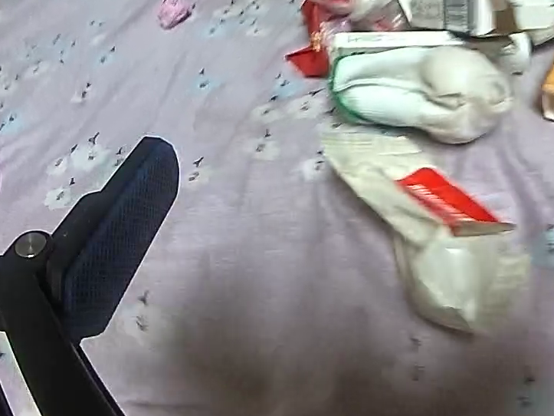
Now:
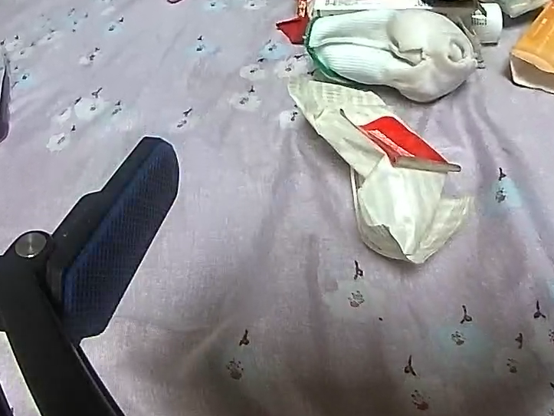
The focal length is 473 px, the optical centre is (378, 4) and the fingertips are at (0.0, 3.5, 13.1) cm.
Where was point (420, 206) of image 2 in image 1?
[479, 273]
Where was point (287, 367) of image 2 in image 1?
out of view
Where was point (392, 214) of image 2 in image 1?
[453, 285]
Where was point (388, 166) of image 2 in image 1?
[447, 236]
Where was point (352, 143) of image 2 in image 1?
[401, 209]
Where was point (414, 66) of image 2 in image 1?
[452, 111]
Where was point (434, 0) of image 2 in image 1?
[466, 35]
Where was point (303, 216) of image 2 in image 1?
[347, 286]
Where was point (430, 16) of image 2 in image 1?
[465, 55]
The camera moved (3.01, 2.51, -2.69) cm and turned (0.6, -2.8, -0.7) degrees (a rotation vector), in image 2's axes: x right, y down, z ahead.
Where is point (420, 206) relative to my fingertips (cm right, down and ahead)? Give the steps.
Match in image 1: (479, 273)
Lens distortion: too large to triangulate
Estimated depth ≈ 19.1 cm
Right of the camera ≈ 1.8 cm
Down from the camera ≈ 8.8 cm
From the fingertips = (right, down, depth) - fingertips = (1.8, 8.8, 19.1) - (0.0, 3.5, 13.1) = (1.8, 5.3, 6.0) cm
Between the fingers? no
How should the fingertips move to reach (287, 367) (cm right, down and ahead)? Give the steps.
Match in image 1: out of view, so can't triangulate
Estimated depth ≈ 14.2 cm
Right of the camera ≈ -3.6 cm
Down from the camera ≈ 14.2 cm
From the fingertips = (right, down, depth) - fingertips = (-3.6, 14.2, 14.2) - (0.0, 3.5, 13.1) = (-3.6, 10.7, 1.1) cm
Between the fingers? no
